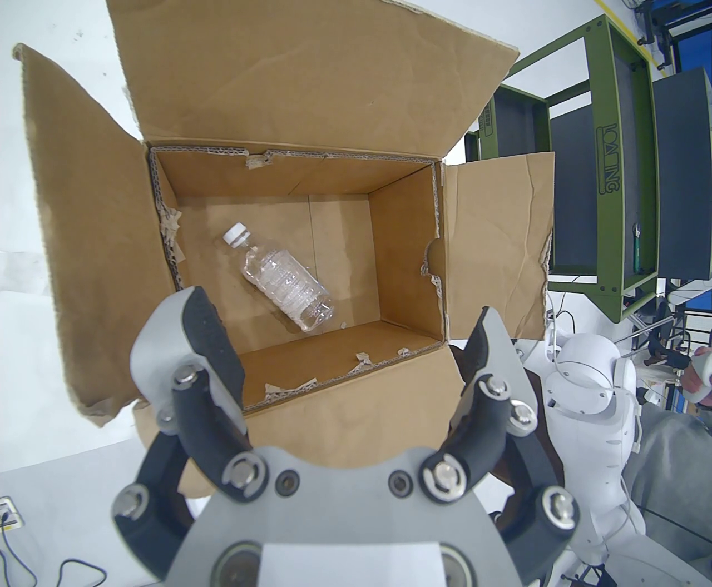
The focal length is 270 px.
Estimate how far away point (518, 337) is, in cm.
33.9
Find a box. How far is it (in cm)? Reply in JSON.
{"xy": [310, 123], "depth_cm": 22.4}
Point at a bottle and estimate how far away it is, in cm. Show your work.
Location: (268, 265)
Opposite edges: (229, 230), (326, 320)
Span in pixels = √((326 − 229)² + (320 − 230)²) = 132 px
Real span ≈ 18.6 cm
Depth = focal length × real span / span in pixels = 270 × 18.6 / 132 = 38.0 cm
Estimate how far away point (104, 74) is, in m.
0.280
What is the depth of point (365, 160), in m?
0.282
